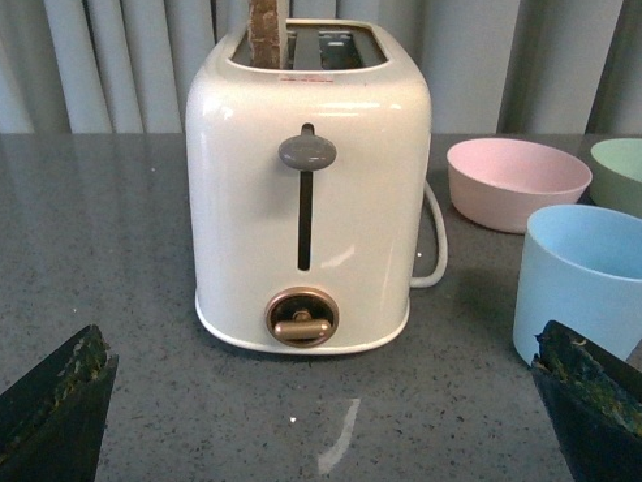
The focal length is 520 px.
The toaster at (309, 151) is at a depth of 21.6 centimetres.
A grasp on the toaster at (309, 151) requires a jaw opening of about 11.7 centimetres.
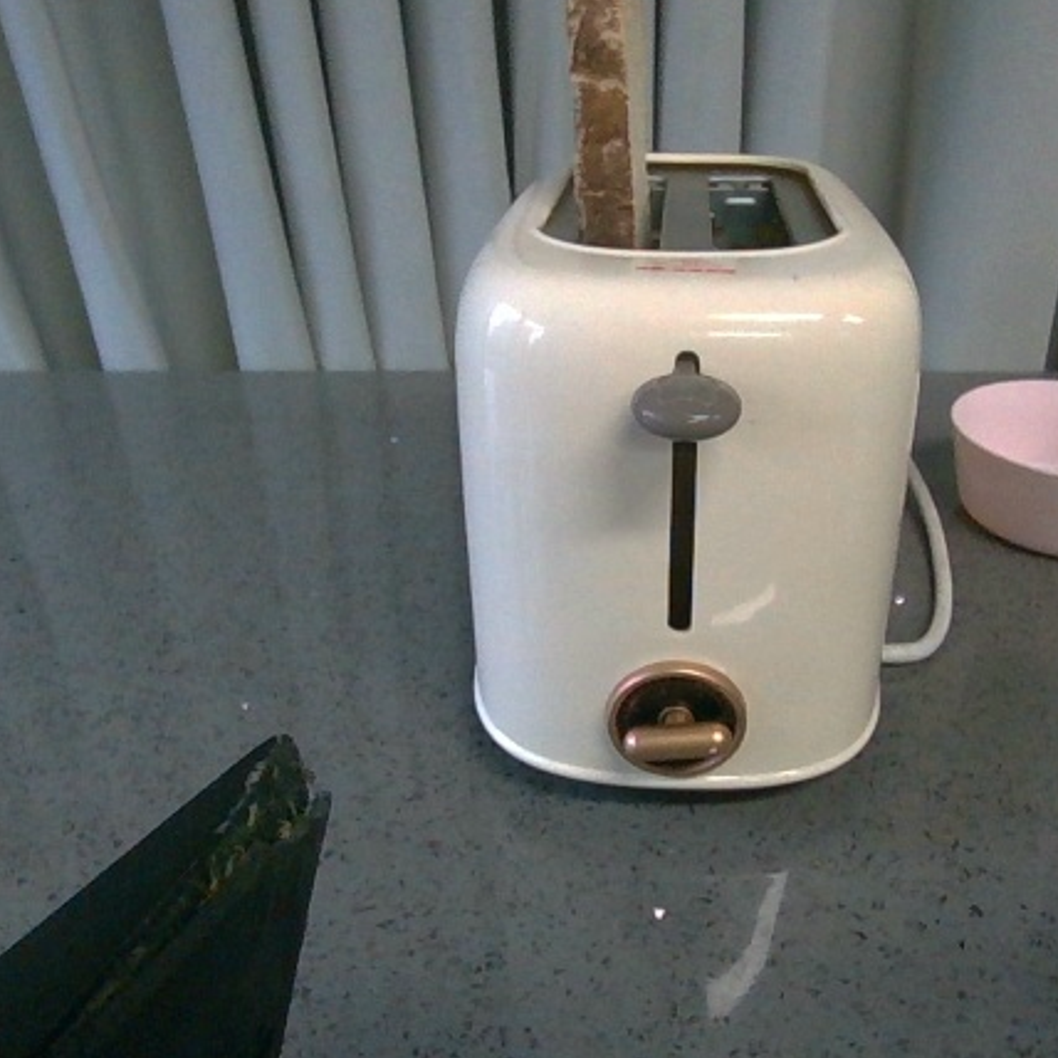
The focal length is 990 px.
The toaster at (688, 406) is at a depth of 21.6 centimetres.
